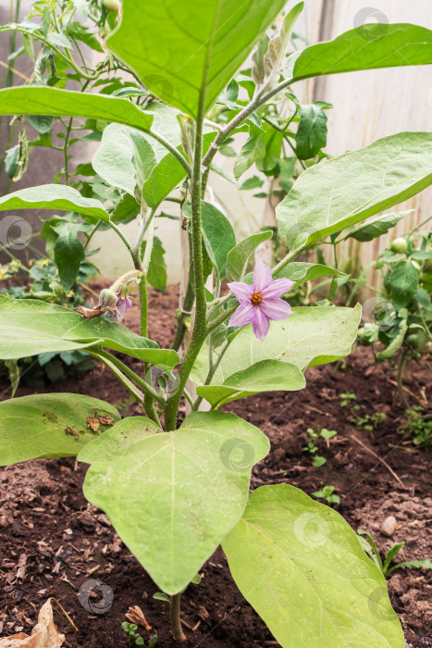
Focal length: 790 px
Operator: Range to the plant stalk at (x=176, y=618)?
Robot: 73.1 cm
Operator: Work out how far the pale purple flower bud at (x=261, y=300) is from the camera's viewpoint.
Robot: 63.6 cm
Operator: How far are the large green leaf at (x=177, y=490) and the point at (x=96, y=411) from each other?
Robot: 20.4 cm
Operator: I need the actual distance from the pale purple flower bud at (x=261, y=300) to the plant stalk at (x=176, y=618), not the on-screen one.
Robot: 31.6 cm
